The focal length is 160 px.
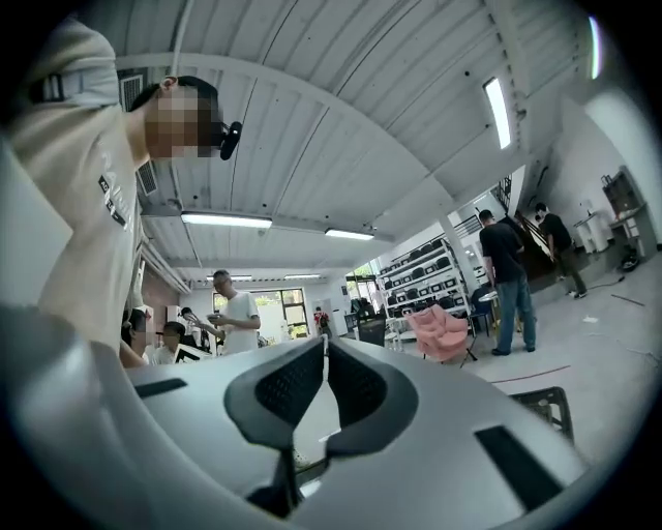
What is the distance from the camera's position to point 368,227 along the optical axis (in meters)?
3.58

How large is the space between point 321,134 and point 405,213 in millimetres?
2642

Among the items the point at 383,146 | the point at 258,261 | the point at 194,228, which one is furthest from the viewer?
the point at 258,261

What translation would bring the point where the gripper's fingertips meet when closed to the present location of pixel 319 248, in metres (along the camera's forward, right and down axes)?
(3.974, -0.249, -0.404)

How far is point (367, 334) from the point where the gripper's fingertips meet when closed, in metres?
2.05

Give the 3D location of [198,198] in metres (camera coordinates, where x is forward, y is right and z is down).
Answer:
(1.741, -1.849, -0.907)

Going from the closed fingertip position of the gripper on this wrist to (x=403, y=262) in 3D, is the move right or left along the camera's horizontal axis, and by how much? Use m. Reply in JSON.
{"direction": "right", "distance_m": 1.905}

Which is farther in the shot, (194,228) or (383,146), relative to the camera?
(194,228)

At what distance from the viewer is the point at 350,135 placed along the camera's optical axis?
4.949 feet

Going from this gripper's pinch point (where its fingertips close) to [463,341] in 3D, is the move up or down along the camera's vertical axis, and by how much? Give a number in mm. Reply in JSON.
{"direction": "down", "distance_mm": 925}

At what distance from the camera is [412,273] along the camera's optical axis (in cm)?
351.8

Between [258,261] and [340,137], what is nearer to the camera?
[340,137]

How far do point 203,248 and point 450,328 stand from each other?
4757 mm

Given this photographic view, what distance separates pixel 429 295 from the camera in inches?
122.24

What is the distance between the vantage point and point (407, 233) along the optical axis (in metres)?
4.01

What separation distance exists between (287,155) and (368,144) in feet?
3.33

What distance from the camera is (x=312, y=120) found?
4.234ft

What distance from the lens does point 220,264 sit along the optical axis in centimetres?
346.7

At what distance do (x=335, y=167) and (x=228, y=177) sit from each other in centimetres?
141.5

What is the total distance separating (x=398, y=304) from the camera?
374.5 cm

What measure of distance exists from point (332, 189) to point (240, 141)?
143.6 centimetres

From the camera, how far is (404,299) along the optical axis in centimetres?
361.6

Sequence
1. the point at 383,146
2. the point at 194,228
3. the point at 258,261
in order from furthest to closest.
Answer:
the point at 258,261
the point at 194,228
the point at 383,146

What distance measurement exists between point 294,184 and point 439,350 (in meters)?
2.90

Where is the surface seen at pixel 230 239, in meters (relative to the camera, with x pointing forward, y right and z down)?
(2.844, -1.992, -0.459)

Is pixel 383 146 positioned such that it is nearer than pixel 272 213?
Yes

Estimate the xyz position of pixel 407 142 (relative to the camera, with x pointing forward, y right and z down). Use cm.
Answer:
(164.1, 103.3, -158.6)
